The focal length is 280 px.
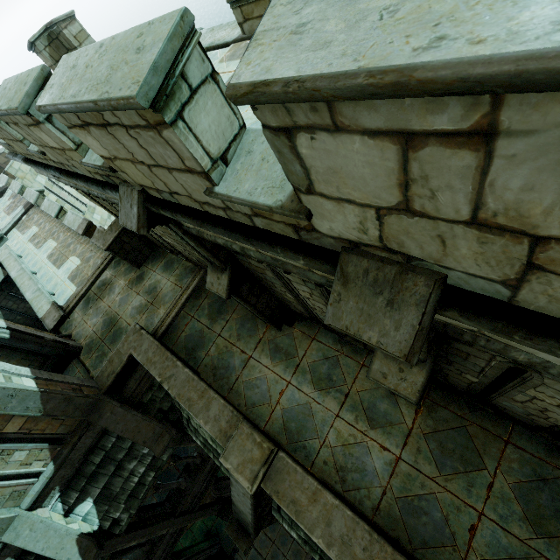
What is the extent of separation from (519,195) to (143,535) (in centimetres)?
1281

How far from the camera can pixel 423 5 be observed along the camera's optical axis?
77 centimetres

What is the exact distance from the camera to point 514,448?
4.60 m

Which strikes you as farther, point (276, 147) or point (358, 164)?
point (276, 147)

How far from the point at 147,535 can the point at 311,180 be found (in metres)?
12.6

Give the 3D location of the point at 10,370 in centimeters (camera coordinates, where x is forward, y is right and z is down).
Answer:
(644, -619, 208)

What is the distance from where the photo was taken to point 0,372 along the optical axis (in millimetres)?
6293

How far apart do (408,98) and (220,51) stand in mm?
5916

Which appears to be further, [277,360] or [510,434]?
[277,360]

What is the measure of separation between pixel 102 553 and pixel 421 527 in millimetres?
8835

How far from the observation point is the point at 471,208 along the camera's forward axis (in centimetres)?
107

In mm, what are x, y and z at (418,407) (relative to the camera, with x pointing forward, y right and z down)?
(4992, 2473, 2270)

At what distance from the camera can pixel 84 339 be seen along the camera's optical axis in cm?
1039

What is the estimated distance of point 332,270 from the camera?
204 centimetres

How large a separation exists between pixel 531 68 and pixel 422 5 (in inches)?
14.9

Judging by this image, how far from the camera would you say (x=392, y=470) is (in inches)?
201

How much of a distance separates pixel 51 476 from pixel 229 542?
11.4 m

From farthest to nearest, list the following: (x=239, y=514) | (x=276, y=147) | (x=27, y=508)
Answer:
(x=27, y=508) > (x=239, y=514) > (x=276, y=147)

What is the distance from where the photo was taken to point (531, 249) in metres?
1.09

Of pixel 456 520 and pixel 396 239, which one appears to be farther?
pixel 456 520

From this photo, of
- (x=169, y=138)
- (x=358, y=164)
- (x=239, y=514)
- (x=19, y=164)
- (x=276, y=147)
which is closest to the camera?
(x=358, y=164)

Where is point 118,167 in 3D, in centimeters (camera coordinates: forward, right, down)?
(326, -188, -131)

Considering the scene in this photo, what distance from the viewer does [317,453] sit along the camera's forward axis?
225 inches
